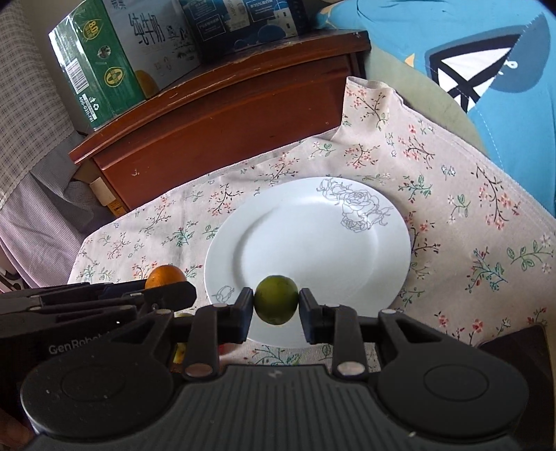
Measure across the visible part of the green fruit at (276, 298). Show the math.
True span: about 2.8 cm
Edge pixels: (272, 324), (280, 275)
Apparent span = sqrt((280 - 272)^2 + (324 - 275)^2) = 50 px
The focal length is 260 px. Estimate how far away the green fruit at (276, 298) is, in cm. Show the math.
Depth = focal length * true span / apparent span = 260 * 2.8 / 50 = 14.6 cm
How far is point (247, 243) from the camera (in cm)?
28.5
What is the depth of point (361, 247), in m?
0.237
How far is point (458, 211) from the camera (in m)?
0.206
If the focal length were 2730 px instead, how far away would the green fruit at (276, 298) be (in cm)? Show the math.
Depth = focal length * true span / apparent span = 2730 * 2.8 / 50 = 152.9 cm
